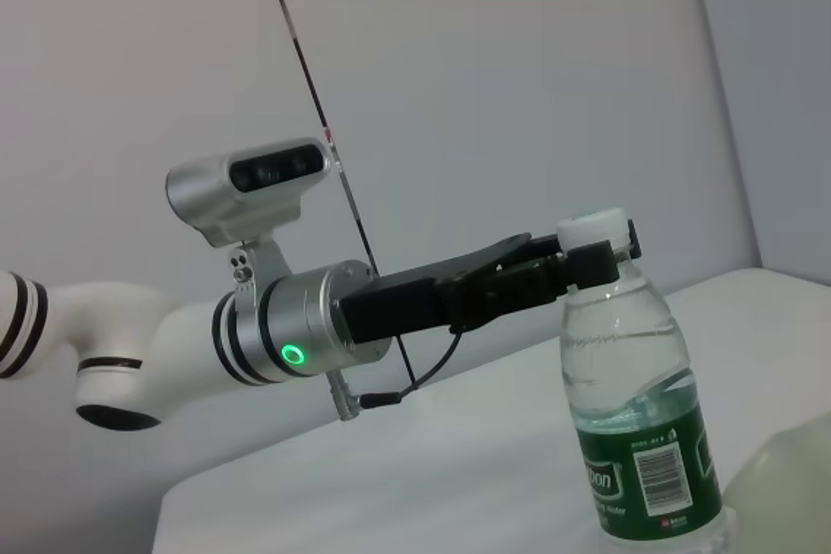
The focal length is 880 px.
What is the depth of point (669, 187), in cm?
84.8
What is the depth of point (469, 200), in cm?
81.1
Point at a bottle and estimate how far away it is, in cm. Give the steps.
Location: (631, 389)
Edge pixels: (574, 423), (697, 392)
Span in pixels = √((697 - 574)² + (423 - 392)²) = 127 px
Real span ≈ 5.7 cm
Distance from the camera = focal length × real span / span in pixels = 880 × 5.7 / 127 = 39.5 cm
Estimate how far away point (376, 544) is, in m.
0.573
